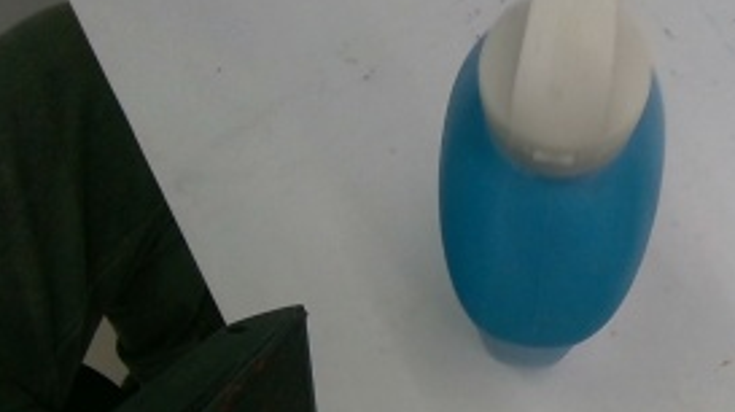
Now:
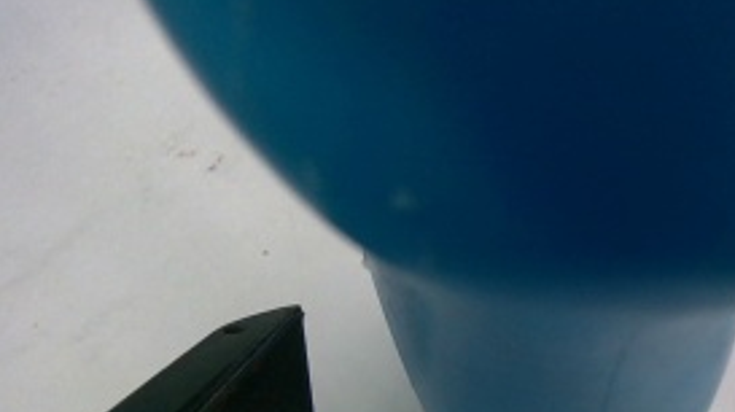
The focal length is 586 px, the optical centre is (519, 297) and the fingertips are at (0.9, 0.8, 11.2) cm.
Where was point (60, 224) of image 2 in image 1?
[269, 94]
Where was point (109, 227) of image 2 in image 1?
[298, 105]
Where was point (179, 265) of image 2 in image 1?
[340, 144]
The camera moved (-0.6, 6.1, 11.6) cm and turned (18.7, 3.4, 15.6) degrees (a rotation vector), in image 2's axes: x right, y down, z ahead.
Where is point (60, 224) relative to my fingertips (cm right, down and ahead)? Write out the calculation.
In image 1: (269, 94)
Lens distortion: small
Without the rotation = (269, 94) rotated by (-18.7, -3.4, -15.6) degrees = (218, 365)
Disparity in x = 218 - 60 = 158 px
Pixels from centre = 218 - 519 = -301 px
Depth = (focal length * move right - pixels from centre * move ahead) / disparity = (586 * (-0.6) - (-301) * 11.6) / 158 = (-351.6 - (-3491.6)) / 158 = 3140 / 158 = 19.9 cm
Right of the camera ≈ -15.8 cm
Down from the camera ≈ -2.5 cm
Offset = (right, down, depth) - fingertips = (-15.8, -2.5, 19.9) - (0.9, 0.8, 11.2) = (-16.7, -3.3, 8.7) cm
Between the fingers? no
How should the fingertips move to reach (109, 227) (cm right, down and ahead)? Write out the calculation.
In image 1: (298, 105)
Lens distortion: small
Without the rotation = (298, 105) rotated by (-18.7, -3.4, -15.6) degrees = (248, 368)
Disparity in y = 368 - 227 = 141 px
Pixels from centre = 368 - 297 = 71 px
Depth = (focal length * move down - pixels from centre * move ahead) / disparity = (586 * 6.1 - 71 * 11.6) / 141 = (3574.6 - 823.6) / 141 = 2751 / 141 = 19.5 cm
Right of the camera ≈ -13.8 cm
Down from the camera ≈ -2.4 cm
Offset = (right, down, depth) - fingertips = (-13.8, -2.4, 19.5) - (0.9, 0.8, 11.2) = (-14.7, -3.2, 8.3) cm
Between the fingers? no
